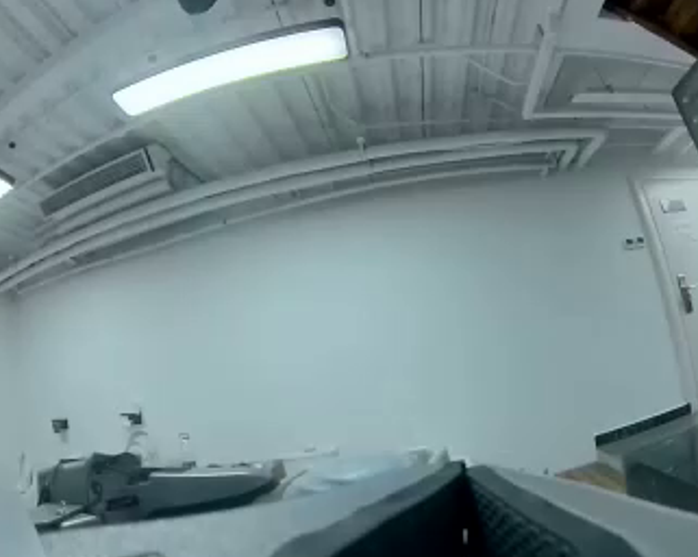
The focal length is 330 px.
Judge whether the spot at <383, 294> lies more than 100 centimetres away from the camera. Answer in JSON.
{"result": true}

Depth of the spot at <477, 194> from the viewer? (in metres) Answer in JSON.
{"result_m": 2.567}

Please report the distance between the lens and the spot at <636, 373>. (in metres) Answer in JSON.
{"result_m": 1.868}

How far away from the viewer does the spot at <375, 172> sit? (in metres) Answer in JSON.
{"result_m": 2.674}

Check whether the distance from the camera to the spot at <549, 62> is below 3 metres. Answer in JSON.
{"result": true}

